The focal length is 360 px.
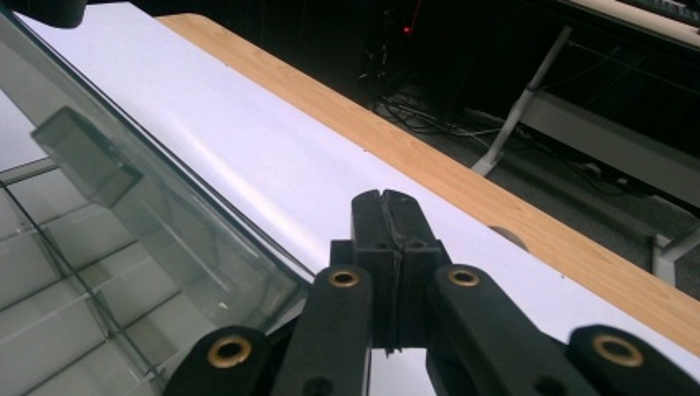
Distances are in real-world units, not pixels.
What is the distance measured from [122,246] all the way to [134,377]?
0.082 metres

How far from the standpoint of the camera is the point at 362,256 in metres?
0.079

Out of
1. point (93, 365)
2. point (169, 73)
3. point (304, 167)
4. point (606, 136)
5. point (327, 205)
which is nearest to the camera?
point (93, 365)

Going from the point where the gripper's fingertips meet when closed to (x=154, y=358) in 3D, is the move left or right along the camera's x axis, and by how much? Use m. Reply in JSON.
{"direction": "left", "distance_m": 0.107}

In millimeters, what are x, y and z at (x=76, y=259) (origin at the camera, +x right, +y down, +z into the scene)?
(-150, 34, 196)

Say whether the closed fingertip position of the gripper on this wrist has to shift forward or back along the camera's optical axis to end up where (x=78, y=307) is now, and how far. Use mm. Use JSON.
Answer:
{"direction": "forward", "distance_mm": 41}

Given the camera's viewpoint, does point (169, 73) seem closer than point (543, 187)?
Yes

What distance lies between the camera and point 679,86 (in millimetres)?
1343

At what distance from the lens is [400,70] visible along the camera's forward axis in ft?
6.217

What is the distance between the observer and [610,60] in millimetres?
1355

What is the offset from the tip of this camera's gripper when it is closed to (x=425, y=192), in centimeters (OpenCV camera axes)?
(5.9, -1.2, 21.1)

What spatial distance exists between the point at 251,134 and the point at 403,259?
0.922 feet

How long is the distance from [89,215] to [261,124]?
184 mm

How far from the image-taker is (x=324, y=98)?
17.64 inches

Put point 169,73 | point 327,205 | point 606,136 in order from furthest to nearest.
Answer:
point 606,136
point 169,73
point 327,205

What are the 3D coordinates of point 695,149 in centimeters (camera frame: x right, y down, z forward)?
(139.5, -19.6, 143.7)

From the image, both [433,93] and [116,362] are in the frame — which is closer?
[116,362]

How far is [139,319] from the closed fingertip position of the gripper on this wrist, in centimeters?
15.6

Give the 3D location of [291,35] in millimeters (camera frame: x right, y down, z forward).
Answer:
(-226, -633, 1393)

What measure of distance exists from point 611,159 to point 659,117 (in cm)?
31.0

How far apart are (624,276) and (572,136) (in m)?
1.303

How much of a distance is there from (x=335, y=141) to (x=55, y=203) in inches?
8.83

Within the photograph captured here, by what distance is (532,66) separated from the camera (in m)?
1.497

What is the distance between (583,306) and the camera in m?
0.267

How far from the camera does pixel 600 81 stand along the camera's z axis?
1.423 m

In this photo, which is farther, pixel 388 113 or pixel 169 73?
pixel 388 113

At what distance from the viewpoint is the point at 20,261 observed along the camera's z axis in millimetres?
172
